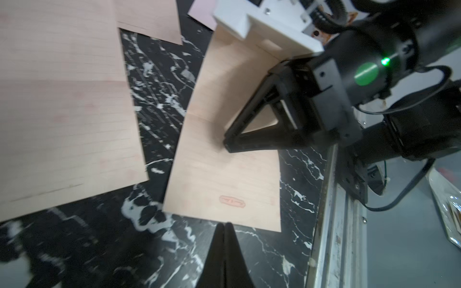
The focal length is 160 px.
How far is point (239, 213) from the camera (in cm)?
17.4
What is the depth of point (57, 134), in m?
0.127
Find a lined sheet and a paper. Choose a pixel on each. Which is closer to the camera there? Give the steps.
Lined sheet: at (223, 186), depth ≈ 17.7 cm
Paper: at (148, 17), depth ≈ 21.2 cm
Comparison: 17.7 < 21.2
Closer to the camera: lined sheet
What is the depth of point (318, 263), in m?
0.199
